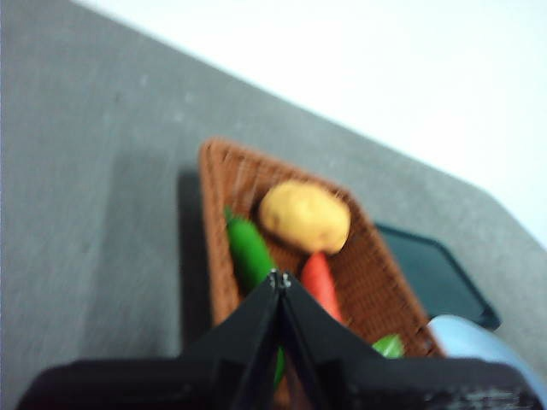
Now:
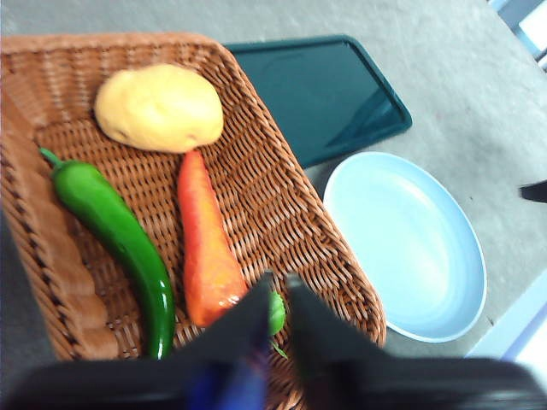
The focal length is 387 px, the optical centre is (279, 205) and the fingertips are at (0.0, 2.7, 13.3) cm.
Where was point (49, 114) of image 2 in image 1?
[226, 200]
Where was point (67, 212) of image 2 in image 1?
[228, 251]
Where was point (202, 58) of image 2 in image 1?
[339, 196]
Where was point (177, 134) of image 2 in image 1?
[315, 229]
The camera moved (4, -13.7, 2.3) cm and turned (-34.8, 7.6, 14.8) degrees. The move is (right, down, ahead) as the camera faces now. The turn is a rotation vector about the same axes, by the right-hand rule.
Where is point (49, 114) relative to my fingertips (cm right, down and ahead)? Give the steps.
Match in image 1: (226, 200)
Lens distortion: small
With the camera's turn undone = (226, 200) rotated by (34.8, -7.6, -14.8) degrees = (118, -46)
Shift in y = -46 - 114 = -160 px
Pixels from centre = -46 - 205 = -251 px
Depth = (focal length * move down - pixels from centre * move ahead) / shift = (387 * (-13.7) - (-251) * 2.3) / (-160) = (-5301.9 - (-577.3)) / (-160) = -4724.6 / (-160) = 29.5 cm
Right of the camera = (x - centre x) * depth / focal length = (49 - 279) * 29.5 / 387 = -17.5 cm
Down from the camera = (y - centre y) * depth / focal length = (114 - 205) * 29.5 / 387 = -6.9 cm
From the fingertips = (right, down, depth) - fingertips = (-17.5, -6.9, 29.5) - (0.0, 2.7, 13.3) = (-17.5, -9.6, 16.2) cm
Would closing now pinch that exact spot? no
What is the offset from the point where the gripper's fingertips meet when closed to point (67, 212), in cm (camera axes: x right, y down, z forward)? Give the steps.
Match in image 1: (228, 251)
Lens distortion: small
With the camera's turn undone = (228, 251) rotated by (34.8, -7.6, -14.8) degrees = (146, 22)
Shift in y = 22 - 212 = -190 px
Pixels from centre = 22 - 205 = -183 px
Depth = (focal length * move down - pixels from centre * move ahead) / shift = (387 * (-13.7) - (-183) * 2.3) / (-190) = (-5301.9 - (-420.9)) / (-190) = -4881 / (-190) = 25.7 cm
Right of the camera = (x - centre x) * depth / focal length = (67 - 279) * 25.7 / 387 = -14.1 cm
Down from the camera = (y - centre y) * depth / focal length = (212 - 205) * 25.7 / 387 = 0.5 cm
From the fingertips = (right, down, depth) - fingertips = (-14.1, 0.5, 25.7) - (0.0, 2.7, 13.3) = (-14.1, -2.2, 12.4) cm
Would closing now pinch that exact spot? no
